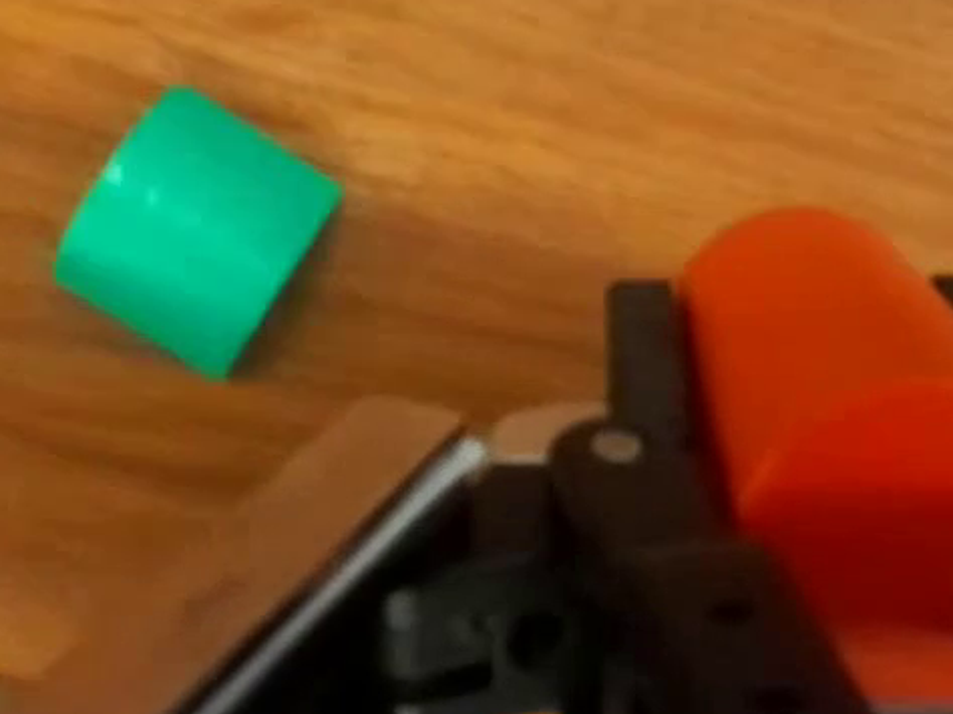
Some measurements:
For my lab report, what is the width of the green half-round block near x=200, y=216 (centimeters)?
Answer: About 3.0 cm
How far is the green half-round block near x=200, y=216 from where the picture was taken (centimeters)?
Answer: About 21.2 cm
